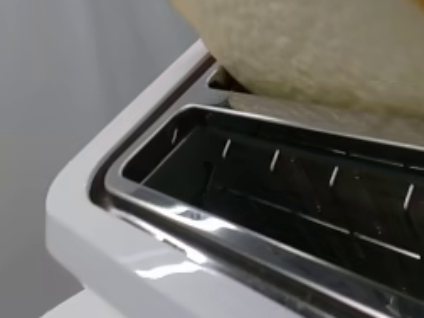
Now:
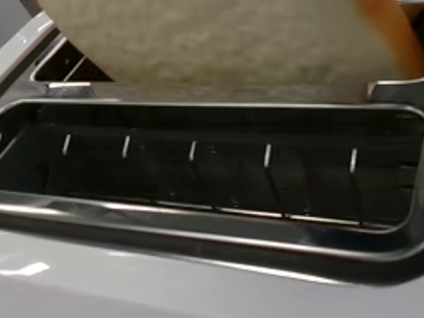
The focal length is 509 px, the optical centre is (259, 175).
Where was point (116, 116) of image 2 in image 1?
[269, 131]
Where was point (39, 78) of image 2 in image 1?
[211, 85]
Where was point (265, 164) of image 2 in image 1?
[404, 205]
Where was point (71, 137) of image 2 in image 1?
[231, 142]
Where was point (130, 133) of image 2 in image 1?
[280, 148]
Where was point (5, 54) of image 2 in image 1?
[189, 56]
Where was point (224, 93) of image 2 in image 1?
[371, 124]
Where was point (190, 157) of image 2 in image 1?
[331, 182]
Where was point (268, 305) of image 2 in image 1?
out of view
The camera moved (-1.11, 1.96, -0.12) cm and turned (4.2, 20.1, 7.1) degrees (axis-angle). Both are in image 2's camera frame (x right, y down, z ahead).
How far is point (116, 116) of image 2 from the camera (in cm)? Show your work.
Same point in image 1: (269, 131)
Lens distortion: small
With the camera's turn undone = (269, 131) rotated by (-4.2, -20.1, -7.1) degrees = (81, 178)
Disparity in y = 178 − 116 = 62 px
Pixels from centre = 178 − 175 = 3 px
Depth = (focal length × move down − pixels from centre × move ahead) ÷ disparity = (509 × 1.96 − 3 × (-0.12)) ÷ 62 = (997.64 − (-0.36)) ÷ 62 = 998 ÷ 62 = 16.1 cm
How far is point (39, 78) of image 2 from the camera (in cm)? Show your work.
Same point in image 1: (211, 85)
Lens distortion: small
With the camera's turn undone = (211, 85) rotated by (-4.2, -20.1, -7.1) degrees = (8, 135)
Disparity in y = 135 − 78 = 57 px
Pixels from centre = 135 − 175 = -40 px
Depth = (focal length × move down − pixels from centre × move ahead) ÷ disparity = (509 × 1.96 − (-40) × (-0.12)) ÷ 57 = (997.64 − 4.8) ÷ 57 = 992.84 ÷ 57 = 17.4 cm
